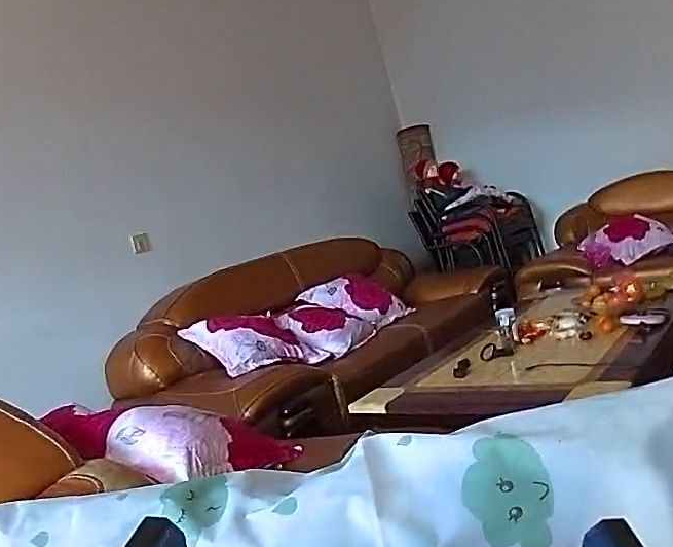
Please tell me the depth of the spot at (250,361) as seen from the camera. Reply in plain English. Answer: The spot at (250,361) has a depth from the camera of 245.0cm.
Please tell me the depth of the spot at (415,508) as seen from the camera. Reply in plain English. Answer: The spot at (415,508) has a depth from the camera of 29.6cm.
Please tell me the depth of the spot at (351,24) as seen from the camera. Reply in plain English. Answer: The spot at (351,24) has a depth from the camera of 468.3cm.
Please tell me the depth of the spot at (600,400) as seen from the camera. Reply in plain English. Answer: The spot at (600,400) has a depth from the camera of 31.6cm.
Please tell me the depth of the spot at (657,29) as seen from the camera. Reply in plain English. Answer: The spot at (657,29) has a depth from the camera of 366.8cm.
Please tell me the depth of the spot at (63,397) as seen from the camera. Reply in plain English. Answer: The spot at (63,397) has a depth from the camera of 255.4cm.
